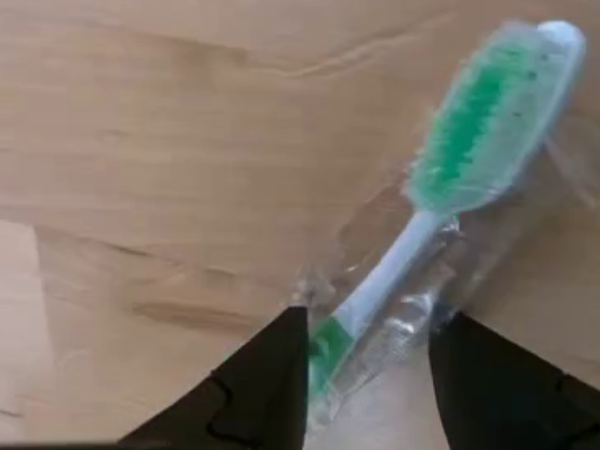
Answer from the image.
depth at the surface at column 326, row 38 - 8.7 cm.
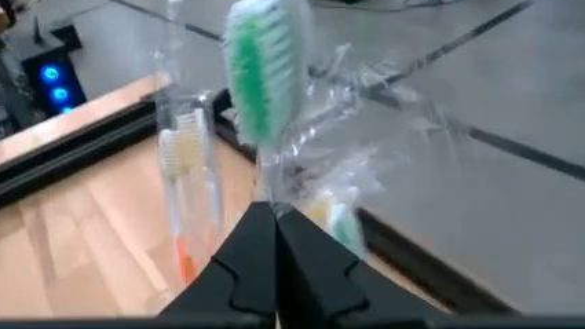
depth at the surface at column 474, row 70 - 234.1 cm.
